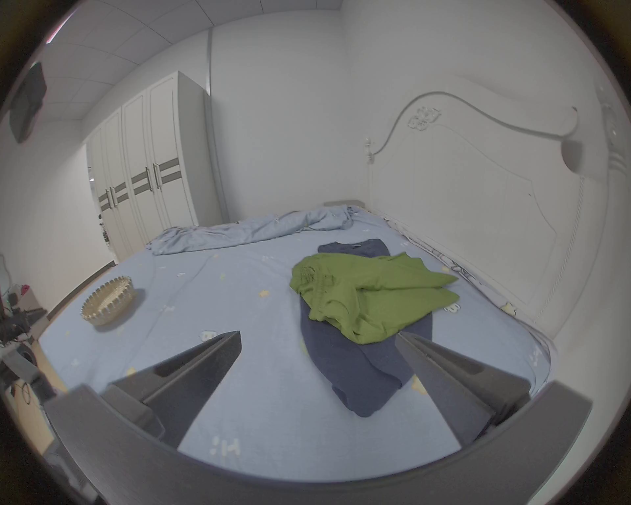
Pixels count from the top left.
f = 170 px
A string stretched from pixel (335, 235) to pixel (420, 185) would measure 47.9 centimetres.
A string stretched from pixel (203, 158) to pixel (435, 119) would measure 192.1 centimetres.
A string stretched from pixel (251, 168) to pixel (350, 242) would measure 148.7 centimetres.
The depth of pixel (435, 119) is 45.7 centimetres.
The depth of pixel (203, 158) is 141.4 centimetres.
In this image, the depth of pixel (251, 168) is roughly 165.7 centimetres.
